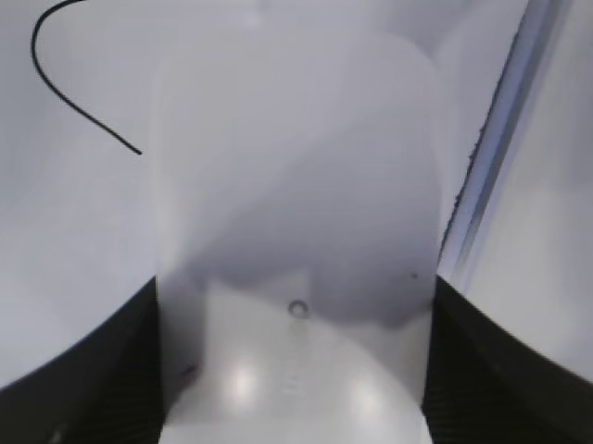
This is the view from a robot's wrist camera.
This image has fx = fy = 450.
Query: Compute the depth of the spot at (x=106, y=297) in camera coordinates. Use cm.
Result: approximately 22.5 centimetres
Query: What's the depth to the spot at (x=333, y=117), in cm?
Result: approximately 8.7 centimetres
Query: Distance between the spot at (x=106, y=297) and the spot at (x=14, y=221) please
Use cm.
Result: approximately 5.4 centimetres
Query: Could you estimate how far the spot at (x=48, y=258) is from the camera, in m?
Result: approximately 0.217 metres
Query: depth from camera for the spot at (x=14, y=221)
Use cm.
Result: approximately 21.1 centimetres
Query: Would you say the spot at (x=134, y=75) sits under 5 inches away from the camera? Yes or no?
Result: no
